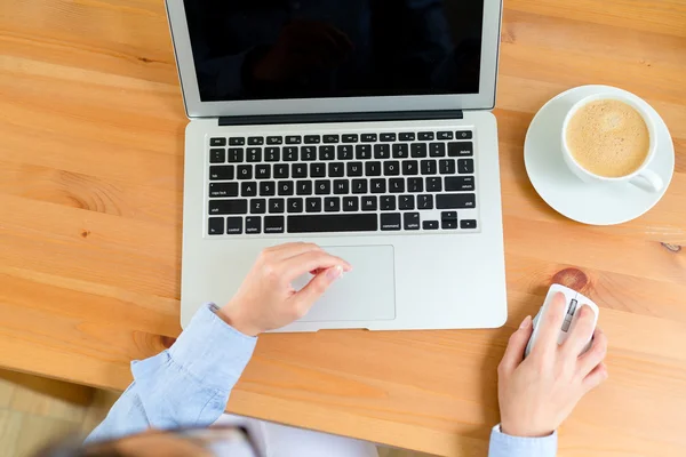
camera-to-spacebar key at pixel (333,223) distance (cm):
102.3
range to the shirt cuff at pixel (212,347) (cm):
98.9
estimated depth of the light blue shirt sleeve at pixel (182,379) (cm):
99.8
